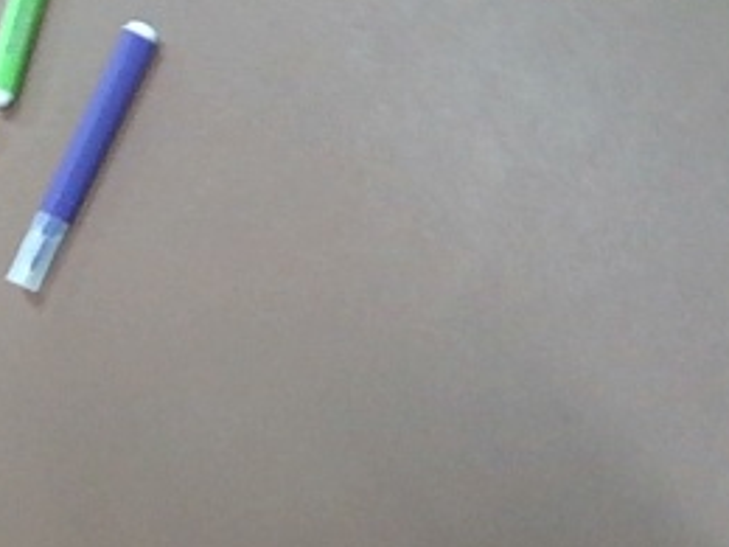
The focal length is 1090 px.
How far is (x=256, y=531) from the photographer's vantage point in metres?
0.396

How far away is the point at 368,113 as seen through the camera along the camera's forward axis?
1.456ft

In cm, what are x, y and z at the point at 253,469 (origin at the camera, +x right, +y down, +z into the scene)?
(-4.2, 7.4, 40.6)

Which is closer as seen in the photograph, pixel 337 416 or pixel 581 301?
pixel 581 301

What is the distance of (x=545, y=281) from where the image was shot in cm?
38.2

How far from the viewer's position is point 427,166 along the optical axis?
42.2 centimetres

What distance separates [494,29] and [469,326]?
4.63 inches

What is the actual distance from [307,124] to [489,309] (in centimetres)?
12.1

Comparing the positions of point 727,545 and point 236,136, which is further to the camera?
point 236,136

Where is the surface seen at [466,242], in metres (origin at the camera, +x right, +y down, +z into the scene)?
(0.036, -0.010, 0.402)

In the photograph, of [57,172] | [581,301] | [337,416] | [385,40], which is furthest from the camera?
[57,172]

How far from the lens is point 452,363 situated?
386 millimetres

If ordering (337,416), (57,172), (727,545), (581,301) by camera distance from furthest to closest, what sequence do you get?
(57,172) → (337,416) → (581,301) → (727,545)

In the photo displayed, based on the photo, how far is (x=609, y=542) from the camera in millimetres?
339

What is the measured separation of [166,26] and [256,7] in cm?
5.0

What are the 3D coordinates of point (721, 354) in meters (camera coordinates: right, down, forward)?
(0.109, 0.026, 0.346)

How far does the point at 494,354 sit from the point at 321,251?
87mm

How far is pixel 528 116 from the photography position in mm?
410

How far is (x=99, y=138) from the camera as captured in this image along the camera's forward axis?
501 mm

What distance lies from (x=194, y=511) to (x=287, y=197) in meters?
0.132

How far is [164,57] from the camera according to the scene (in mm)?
511

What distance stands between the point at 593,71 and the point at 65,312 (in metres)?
0.243

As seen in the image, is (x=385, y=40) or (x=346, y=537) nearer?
(x=346, y=537)
